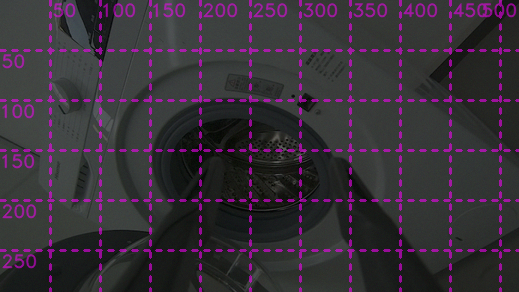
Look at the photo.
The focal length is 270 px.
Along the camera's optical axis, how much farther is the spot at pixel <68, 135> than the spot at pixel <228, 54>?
roughly 14.7 cm
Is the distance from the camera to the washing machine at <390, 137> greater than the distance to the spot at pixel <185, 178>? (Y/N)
N
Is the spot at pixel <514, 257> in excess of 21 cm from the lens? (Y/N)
Y
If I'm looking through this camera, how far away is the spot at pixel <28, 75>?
roughly 120.0 cm
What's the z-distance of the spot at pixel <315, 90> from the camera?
roughly 38.8 cm
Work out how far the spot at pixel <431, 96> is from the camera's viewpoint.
roughly 37.1 cm
